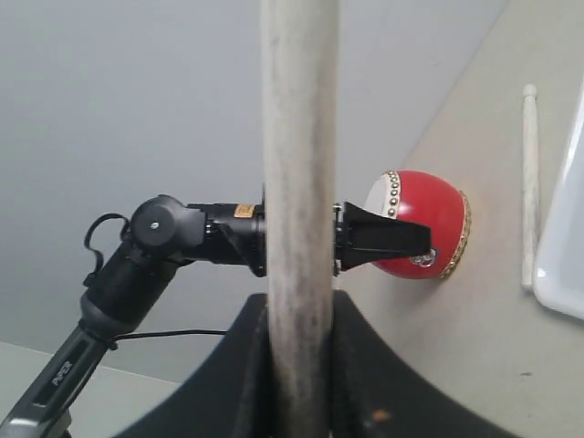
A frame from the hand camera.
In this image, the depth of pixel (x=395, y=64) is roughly 70 cm.
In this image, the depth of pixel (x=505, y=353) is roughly 41 cm.
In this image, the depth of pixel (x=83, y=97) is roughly 80 cm.
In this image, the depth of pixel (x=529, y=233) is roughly 42 cm.
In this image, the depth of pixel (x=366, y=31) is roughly 66 cm.
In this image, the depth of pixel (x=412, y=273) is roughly 55 cm.
